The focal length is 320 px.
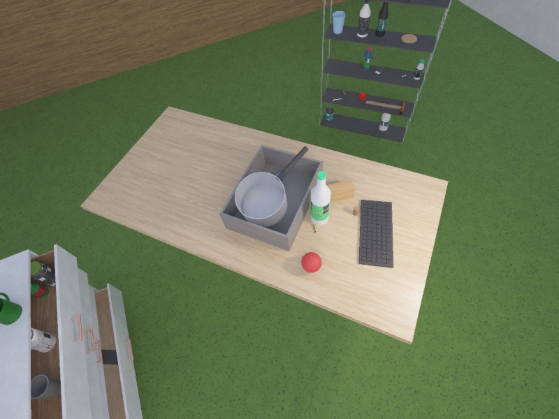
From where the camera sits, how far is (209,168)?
62.69 inches

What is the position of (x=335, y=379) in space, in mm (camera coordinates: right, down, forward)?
(312, 956, 1811)

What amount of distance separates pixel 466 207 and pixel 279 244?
1.706 m

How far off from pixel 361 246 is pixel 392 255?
121 mm

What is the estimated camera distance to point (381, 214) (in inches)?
53.47

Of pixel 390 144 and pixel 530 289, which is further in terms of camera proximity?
pixel 390 144

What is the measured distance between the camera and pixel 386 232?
4.314 feet

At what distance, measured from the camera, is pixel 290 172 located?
1535mm

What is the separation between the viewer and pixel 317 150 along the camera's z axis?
160.0cm

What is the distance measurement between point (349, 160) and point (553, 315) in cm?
157.6

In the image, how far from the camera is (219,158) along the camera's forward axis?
1.624 m

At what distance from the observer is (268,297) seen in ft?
6.861

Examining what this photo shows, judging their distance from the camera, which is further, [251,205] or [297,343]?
[297,343]

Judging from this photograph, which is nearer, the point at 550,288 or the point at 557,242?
the point at 550,288

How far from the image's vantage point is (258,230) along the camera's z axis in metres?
1.276

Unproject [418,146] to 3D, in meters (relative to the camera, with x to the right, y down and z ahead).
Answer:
(1.148, -0.524, 2.668)

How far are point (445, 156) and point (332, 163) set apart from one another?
1510 millimetres
